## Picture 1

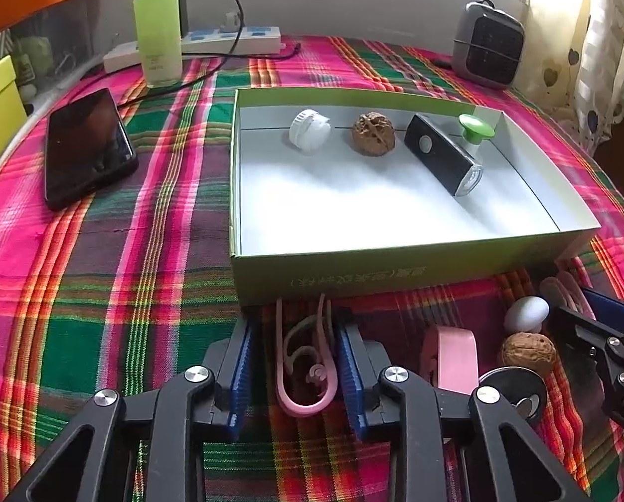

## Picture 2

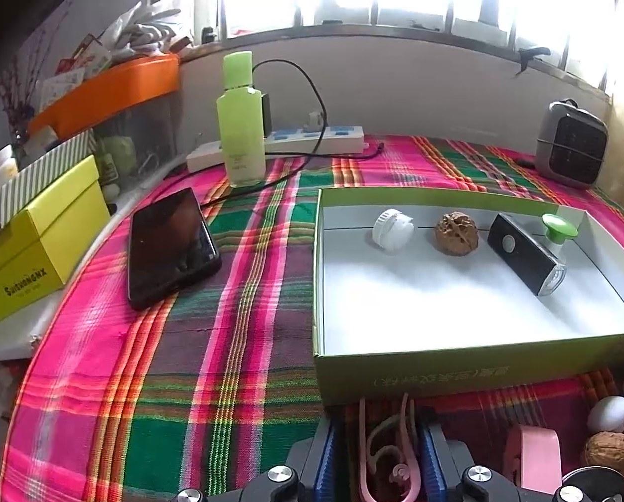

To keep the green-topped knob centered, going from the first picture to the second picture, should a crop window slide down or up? down
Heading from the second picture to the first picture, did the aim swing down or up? down
